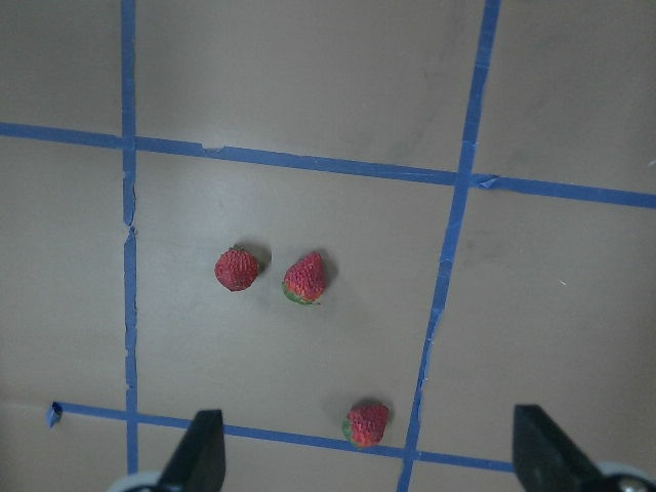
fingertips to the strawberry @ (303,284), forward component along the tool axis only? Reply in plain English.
Close to 7.2in.
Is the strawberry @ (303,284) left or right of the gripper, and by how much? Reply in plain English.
Probably 1.3in to the left.
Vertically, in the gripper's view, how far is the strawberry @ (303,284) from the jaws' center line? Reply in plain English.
Nudge it 0.5in up.
